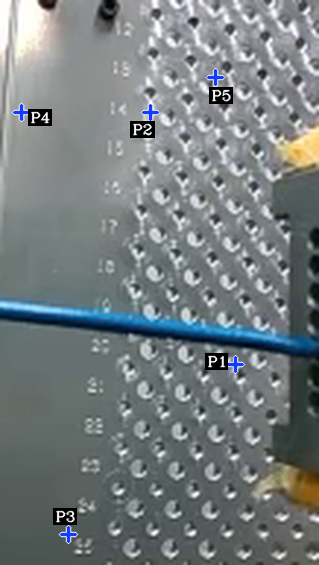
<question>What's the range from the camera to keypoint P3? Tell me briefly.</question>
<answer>Somewhere near 42.9 centimeters.</answer>
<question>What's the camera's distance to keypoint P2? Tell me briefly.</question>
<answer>Roughly 45.4 centimeters.</answer>
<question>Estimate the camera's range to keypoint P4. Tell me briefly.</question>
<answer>About 43.6 centimeters from the camera.</answer>
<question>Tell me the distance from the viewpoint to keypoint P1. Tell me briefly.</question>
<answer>About 45.8 centimeters.</answer>
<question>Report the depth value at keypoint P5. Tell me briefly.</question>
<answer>46.5 centimeters, roughly.</answer>
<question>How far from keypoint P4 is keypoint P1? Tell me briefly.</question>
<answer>Roughly 16.5 centimeters in a straight line.</answer>
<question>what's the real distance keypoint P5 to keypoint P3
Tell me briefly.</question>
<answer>Estimated: 24.4 centimeters.</answer>
